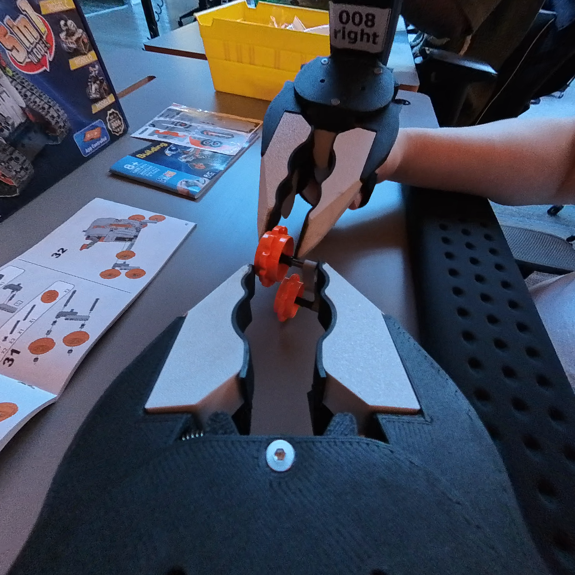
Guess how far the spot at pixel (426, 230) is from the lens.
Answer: 0.255 meters
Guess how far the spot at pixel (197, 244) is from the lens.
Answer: 0.248 meters
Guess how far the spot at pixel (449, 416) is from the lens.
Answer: 0.061 meters
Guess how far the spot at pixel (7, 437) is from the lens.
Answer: 0.137 meters
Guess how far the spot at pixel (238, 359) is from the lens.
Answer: 0.076 meters
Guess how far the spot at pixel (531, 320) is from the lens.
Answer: 0.196 meters
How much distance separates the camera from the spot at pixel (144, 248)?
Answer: 0.239 meters
